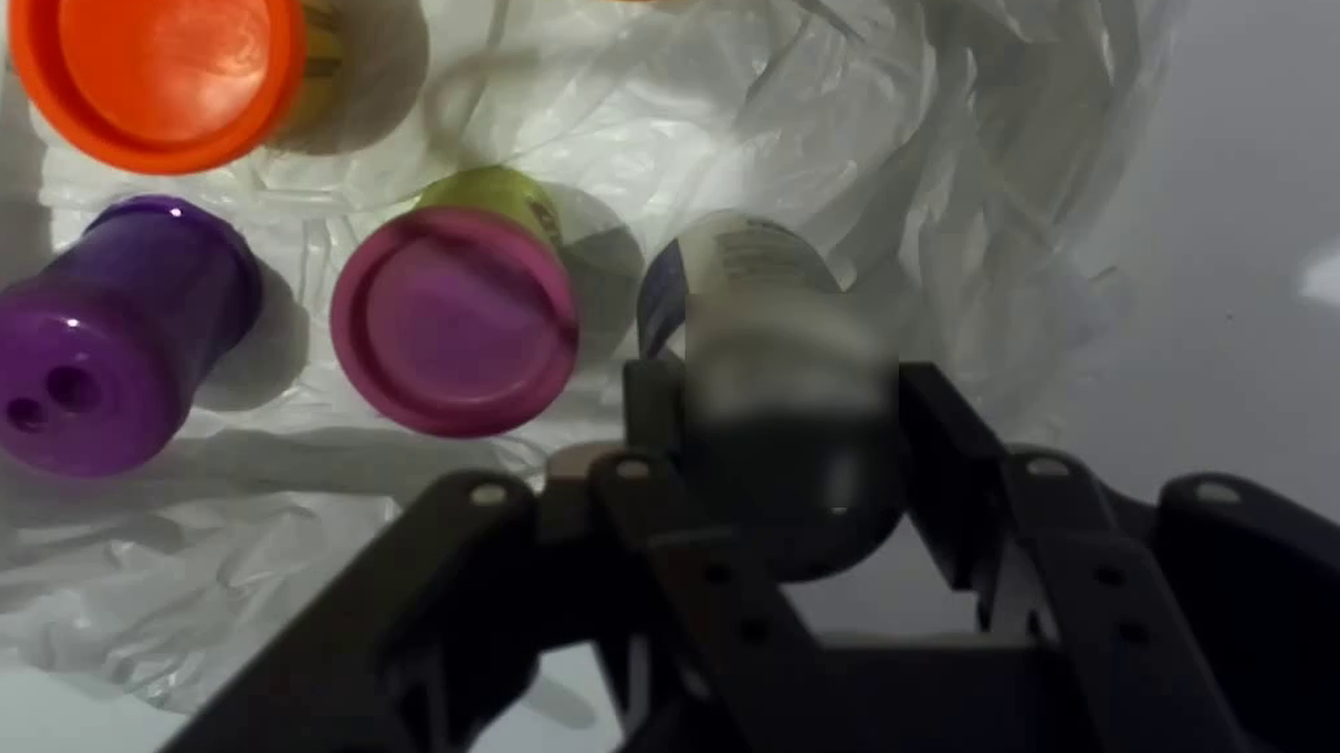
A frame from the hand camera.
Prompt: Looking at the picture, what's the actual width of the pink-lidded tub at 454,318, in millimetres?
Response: About 50 mm.

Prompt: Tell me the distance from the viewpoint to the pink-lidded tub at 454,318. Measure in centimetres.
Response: About 19.9 cm.

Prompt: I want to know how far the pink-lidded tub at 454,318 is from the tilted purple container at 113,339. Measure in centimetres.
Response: About 6.9 cm.

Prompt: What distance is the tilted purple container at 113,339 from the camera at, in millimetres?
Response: About 195 mm.

